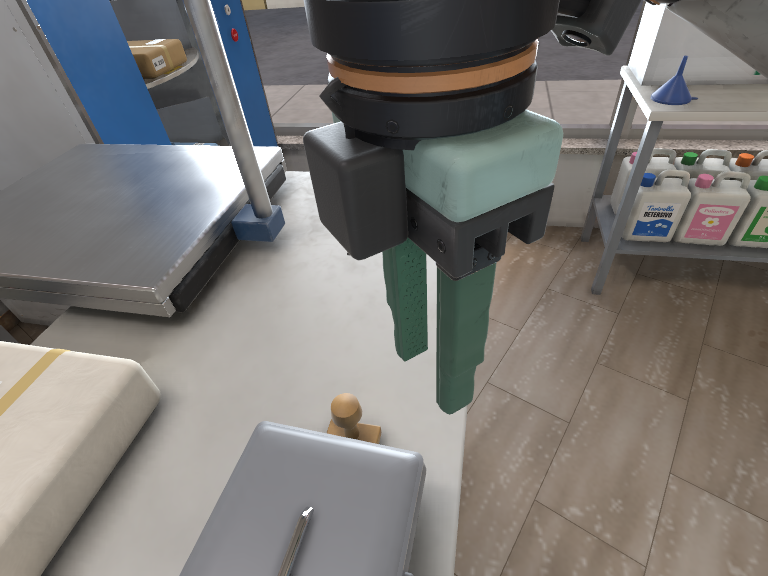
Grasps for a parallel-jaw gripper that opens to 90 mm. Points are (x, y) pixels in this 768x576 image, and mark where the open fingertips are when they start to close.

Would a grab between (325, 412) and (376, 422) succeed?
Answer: Yes

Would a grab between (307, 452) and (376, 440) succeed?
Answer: No

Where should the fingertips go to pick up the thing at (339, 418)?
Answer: [[323, 428], [372, 413]]

